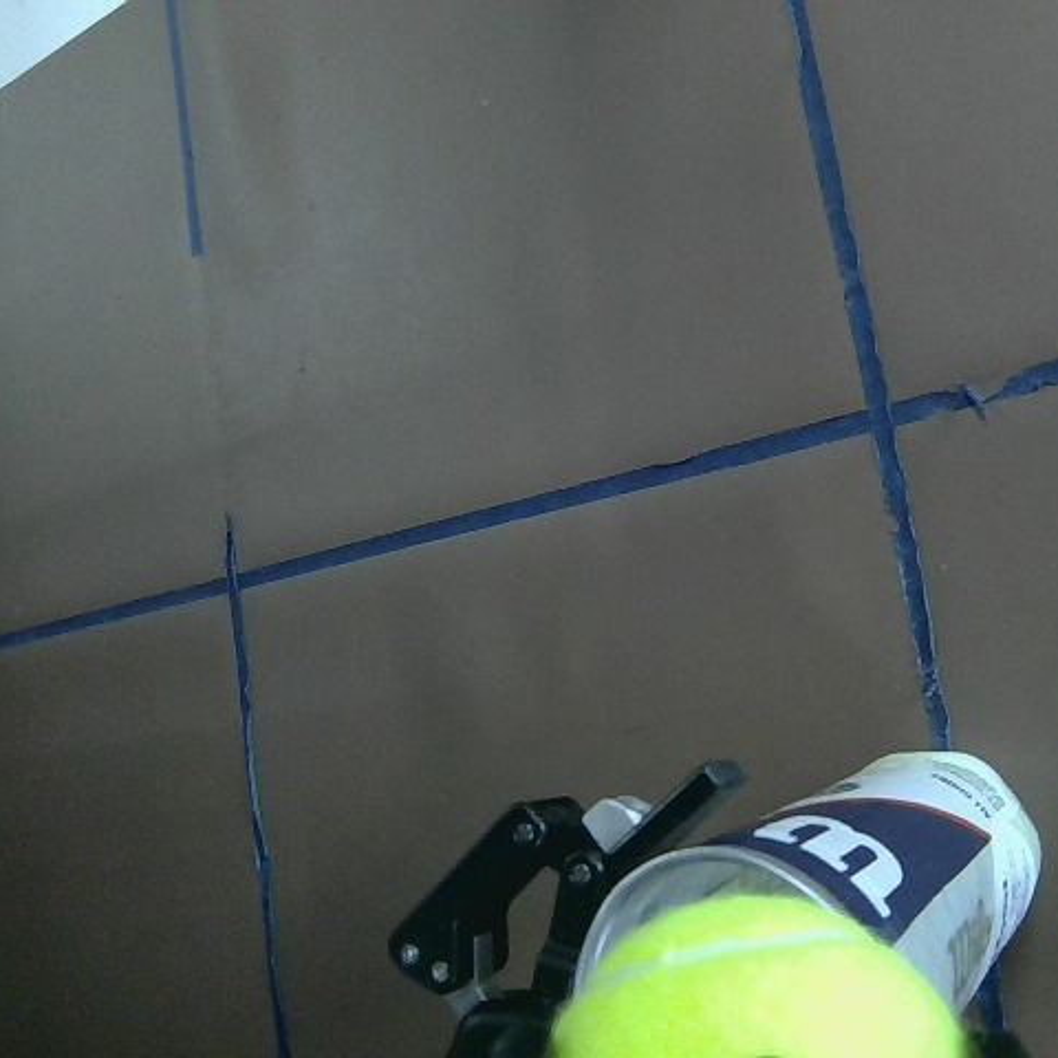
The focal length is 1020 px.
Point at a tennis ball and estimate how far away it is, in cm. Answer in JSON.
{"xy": [728, 975], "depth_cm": 14.7}
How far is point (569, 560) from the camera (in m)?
0.495
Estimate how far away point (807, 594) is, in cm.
43.6
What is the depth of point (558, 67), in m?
0.510
